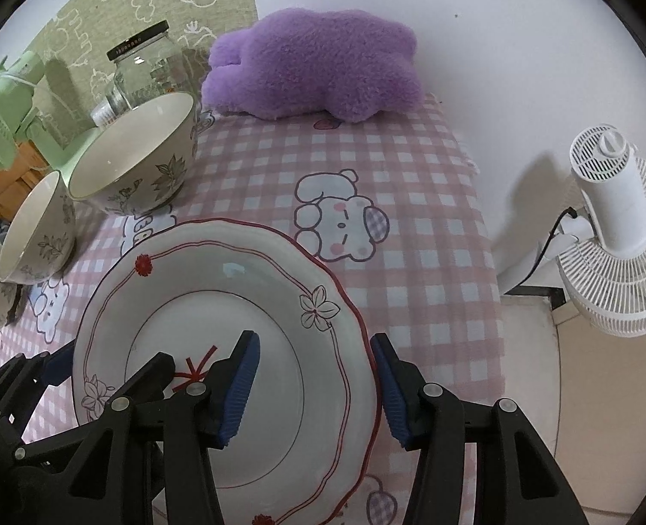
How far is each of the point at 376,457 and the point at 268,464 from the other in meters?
0.06

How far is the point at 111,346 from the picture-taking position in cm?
11.7

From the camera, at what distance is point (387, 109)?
0.22 m

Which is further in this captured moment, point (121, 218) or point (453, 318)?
point (121, 218)

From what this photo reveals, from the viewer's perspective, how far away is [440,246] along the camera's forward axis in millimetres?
162

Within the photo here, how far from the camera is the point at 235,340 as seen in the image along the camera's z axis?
5.12 inches

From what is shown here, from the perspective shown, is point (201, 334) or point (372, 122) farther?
point (372, 122)

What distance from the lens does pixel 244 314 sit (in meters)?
0.13

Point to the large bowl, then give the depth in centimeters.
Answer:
(136, 154), 18.6 centimeters

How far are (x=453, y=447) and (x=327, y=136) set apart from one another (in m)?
0.23

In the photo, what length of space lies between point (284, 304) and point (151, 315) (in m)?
0.09

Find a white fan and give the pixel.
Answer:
(612,231)

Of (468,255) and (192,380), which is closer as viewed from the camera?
(192,380)

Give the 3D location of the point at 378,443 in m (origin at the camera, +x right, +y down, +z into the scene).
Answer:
(0.030, 0.094, 0.112)

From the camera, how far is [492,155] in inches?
13.62

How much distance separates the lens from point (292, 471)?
0.10 m

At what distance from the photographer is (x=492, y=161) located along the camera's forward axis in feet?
1.17

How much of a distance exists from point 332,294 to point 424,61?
12.45 inches

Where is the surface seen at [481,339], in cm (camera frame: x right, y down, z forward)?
(9.5, 4.5, 13.3)
